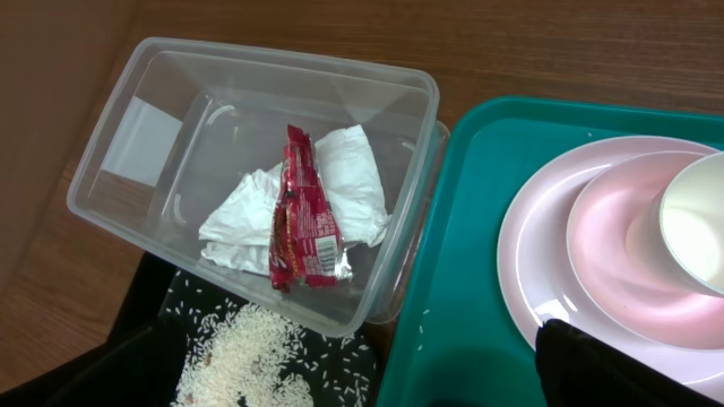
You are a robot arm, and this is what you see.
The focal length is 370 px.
How much reach is still needed along the approach axis to get level with the red wrapper at x=306, y=248? Reply in plain English.
Answer: 7.1 inches more.
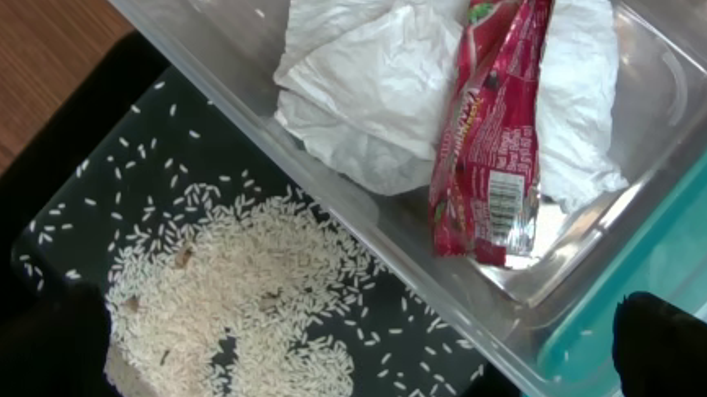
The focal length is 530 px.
How much reach is still needed along the approach axis to get level with the small red printed wrapper at x=484, y=196? Reply in plain English.
Answer: 5.1 inches more.
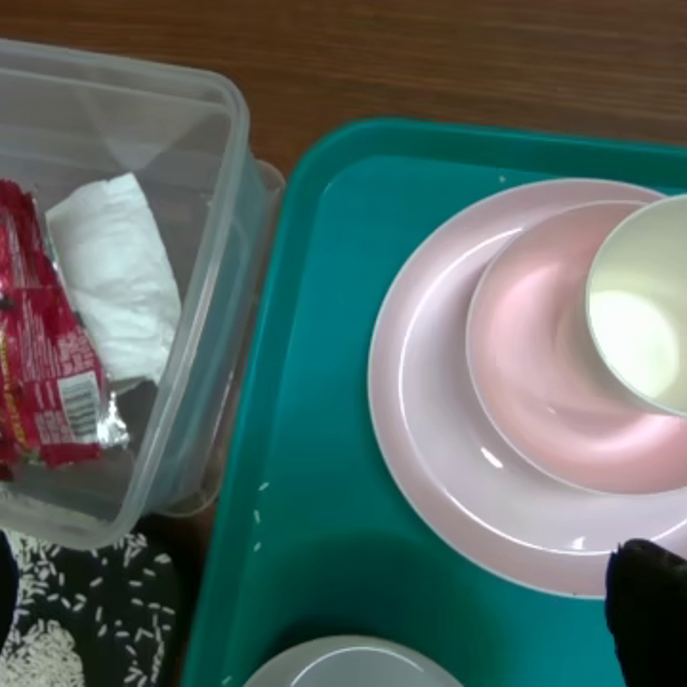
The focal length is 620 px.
How much reach is still needed along the approach axis to get level with the red wrapper at x=35, y=407? Reply in plain English.
Answer: 6.4 inches more.
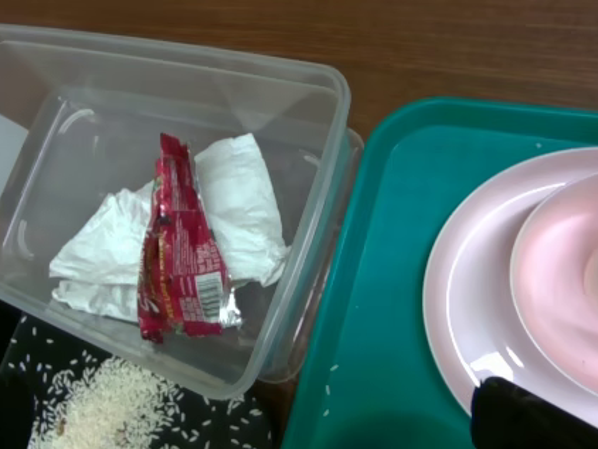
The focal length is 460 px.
How much reach is still needed along the approach axis to get level with the red wrapper at x=183, y=288? Reply in plain English.
Answer: 7.2 inches more.
